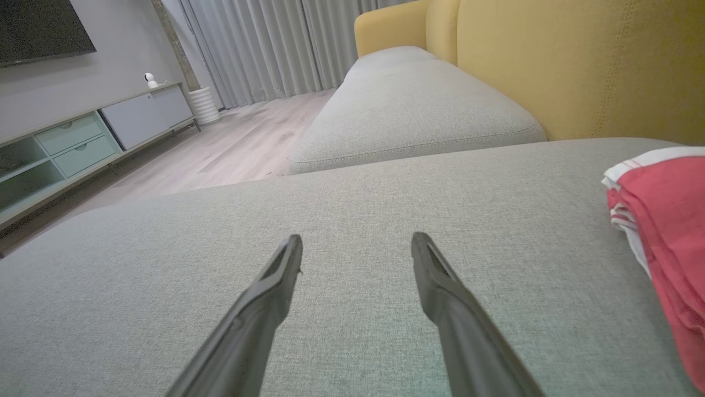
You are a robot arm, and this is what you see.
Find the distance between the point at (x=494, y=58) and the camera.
0.81 meters

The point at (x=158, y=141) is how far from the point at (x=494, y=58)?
3.08 meters

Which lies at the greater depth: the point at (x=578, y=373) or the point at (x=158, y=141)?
The point at (x=158, y=141)

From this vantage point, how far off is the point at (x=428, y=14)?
2.03 meters

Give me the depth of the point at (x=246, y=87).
3.51 meters

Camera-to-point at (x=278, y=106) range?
3.08 meters

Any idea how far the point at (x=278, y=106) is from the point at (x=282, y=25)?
0.96 meters

